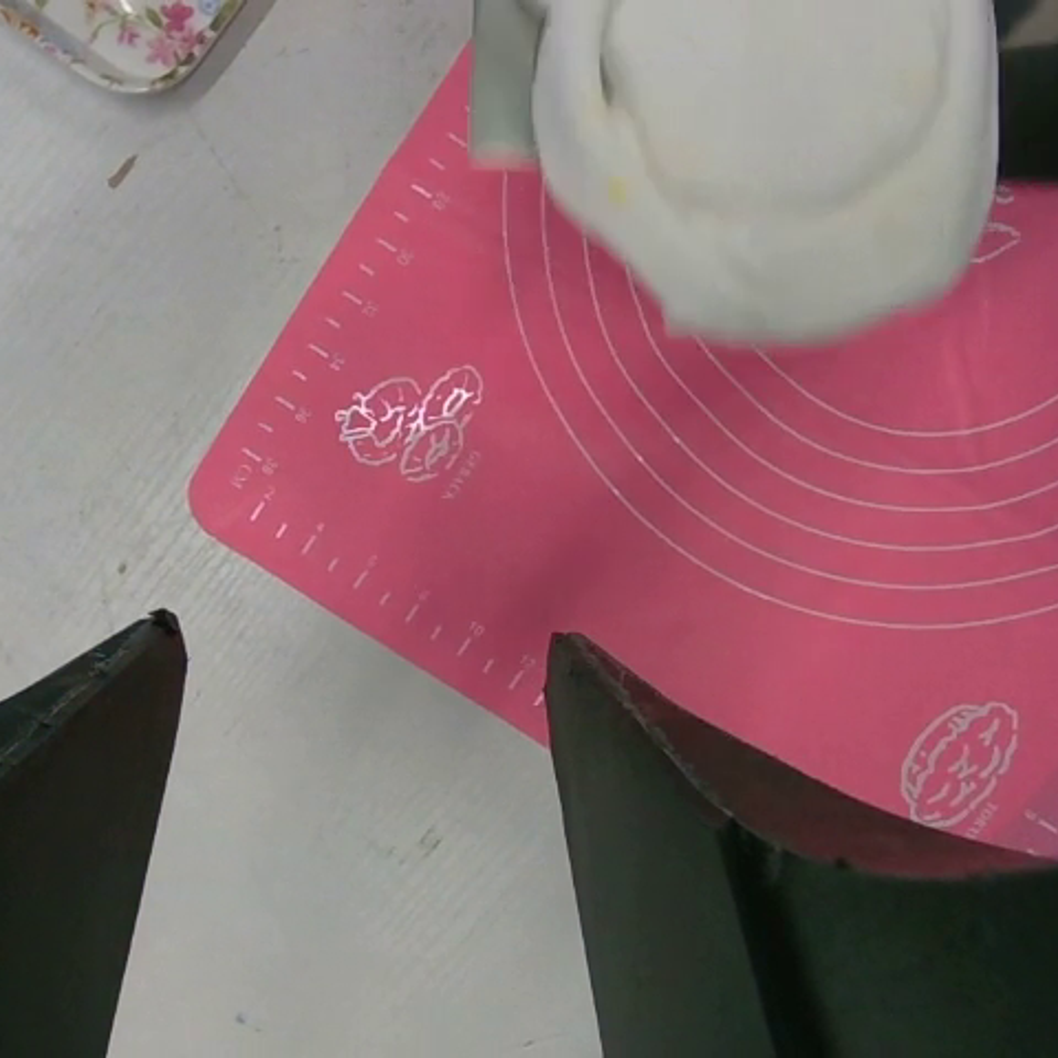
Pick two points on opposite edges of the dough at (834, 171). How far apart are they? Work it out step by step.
Physical size ≈ 8.1 cm
Edges: (543, 171), (995, 171)
Size in the image = 995 − 543 = 452 px
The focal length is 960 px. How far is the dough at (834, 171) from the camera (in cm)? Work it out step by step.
Depth = focal length × physical size ÷ size in the image = 960 × 8.1 ÷ 452 = 17.2 cm
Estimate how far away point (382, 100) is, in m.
0.290
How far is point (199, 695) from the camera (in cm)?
30.4
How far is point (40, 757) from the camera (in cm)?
9.4
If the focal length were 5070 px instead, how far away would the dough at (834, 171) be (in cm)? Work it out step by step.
Depth = focal length × physical size ÷ size in the image = 5070 × 8.1 ÷ 452 = 90.9 cm
